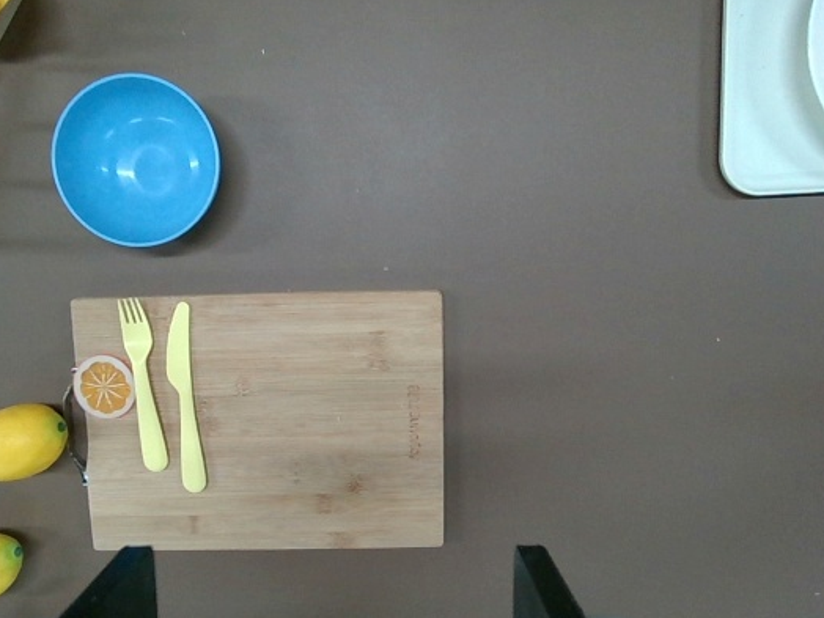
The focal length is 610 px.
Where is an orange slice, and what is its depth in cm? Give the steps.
Location: (103, 381)
Edges: (103, 356), (103, 417)
Size in pixels = 417 - 356 = 61 px
Actual size ~ 5.6 cm
Depth = focal length * actual size / size in pixels = 610 * 5.6 / 61 = 56.0 cm
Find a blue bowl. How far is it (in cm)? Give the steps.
Location: (134, 145)
Edges: (136, 74), (136, 246)
Size in pixels = 246 - 74 = 172 px
Actual size ~ 13.4 cm
Depth = focal length * actual size / size in pixels = 610 * 13.4 / 172 = 47.5 cm
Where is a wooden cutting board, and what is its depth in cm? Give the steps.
Location: (318, 386)
Edges: (86, 423), (442, 419)
Size in pixels = sqrt((442 - 86)**2 + (423 - 419)**2) = 356 px
Actual size ~ 32.1 cm
Depth = focal length * actual size / size in pixels = 610 * 32.1 / 356 = 55.0 cm
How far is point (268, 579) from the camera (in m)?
0.581
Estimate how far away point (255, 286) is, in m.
0.546
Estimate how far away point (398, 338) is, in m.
0.537
